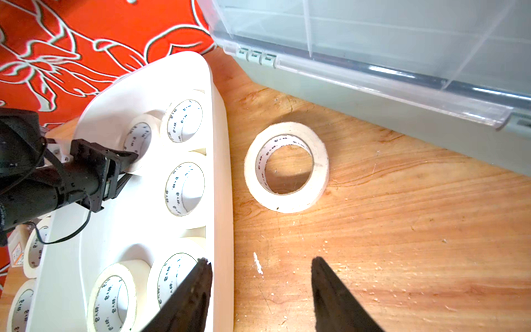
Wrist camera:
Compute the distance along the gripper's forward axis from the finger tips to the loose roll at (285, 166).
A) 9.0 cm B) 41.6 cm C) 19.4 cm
C
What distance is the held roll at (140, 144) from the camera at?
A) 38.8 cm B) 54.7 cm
A
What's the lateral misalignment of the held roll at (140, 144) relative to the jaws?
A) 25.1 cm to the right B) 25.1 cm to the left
B
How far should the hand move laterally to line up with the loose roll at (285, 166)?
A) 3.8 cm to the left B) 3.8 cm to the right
B
